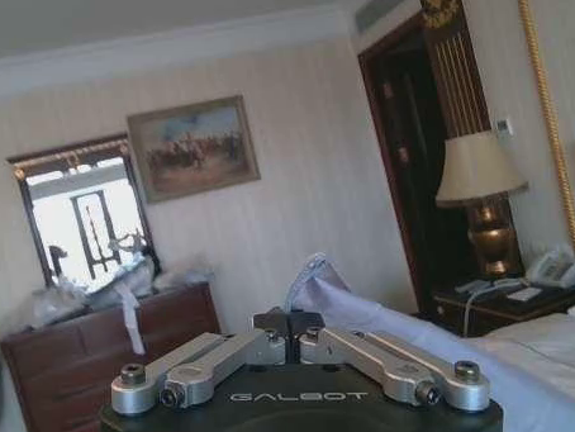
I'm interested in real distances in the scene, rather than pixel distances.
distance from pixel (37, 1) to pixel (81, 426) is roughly 2.27 m
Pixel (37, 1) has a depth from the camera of 2.38 m.
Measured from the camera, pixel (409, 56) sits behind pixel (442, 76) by 0.69 m.
